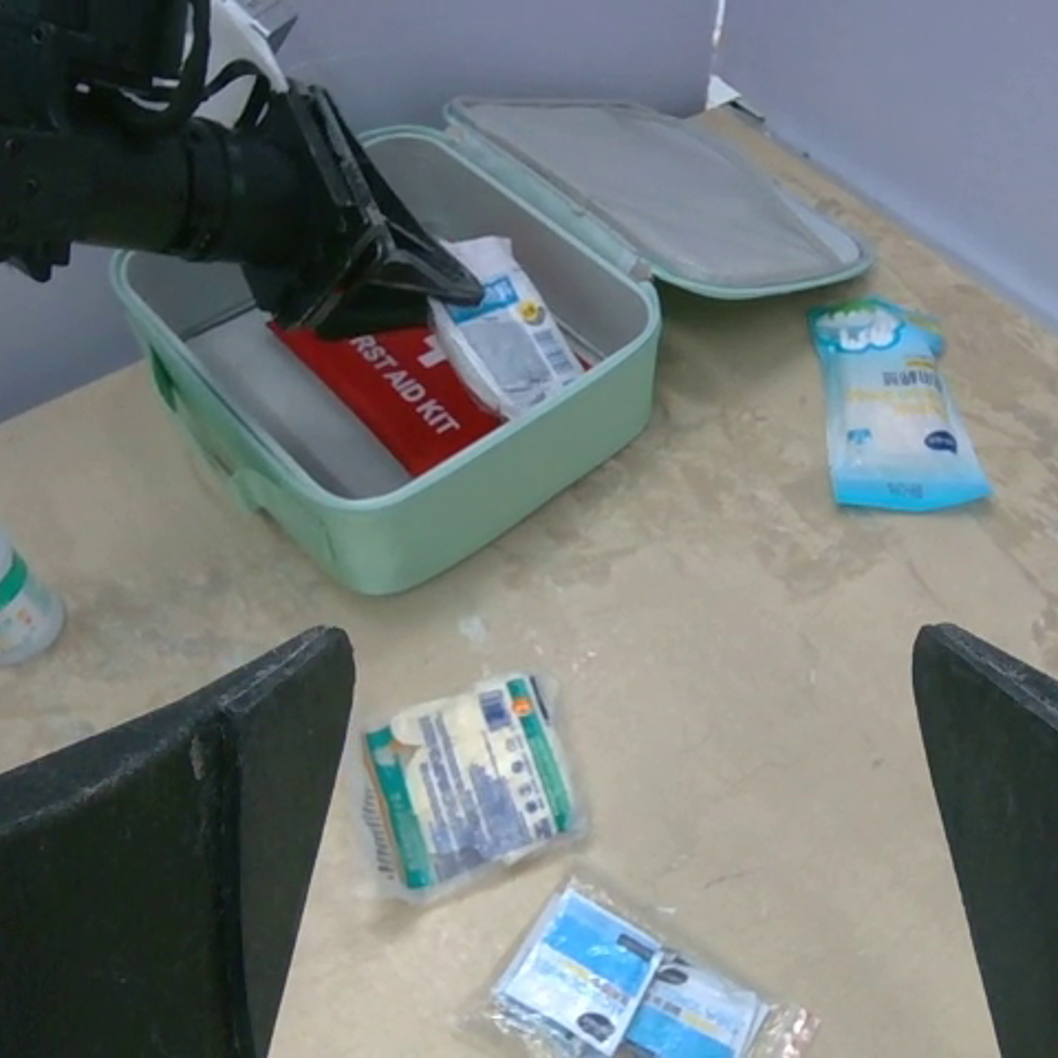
What depth does the camera see the medicine kit located at <627, 203> at?
Options: 41.1 centimeters | 58.2 centimeters
58.2 centimeters
Let's figure out how wide the light-blue packet located at <907, 463> is.
Options: 3.6 centimeters | 17.1 centimeters | 37.4 centimeters | 7.8 centimeters
7.8 centimeters
How far are the light-blue packet located at <907, 463> and the medicine kit located at <627, 203> from each other?
Options: 15.4 centimeters | 23.1 centimeters | 51.9 centimeters | 34.6 centimeters
23.1 centimeters
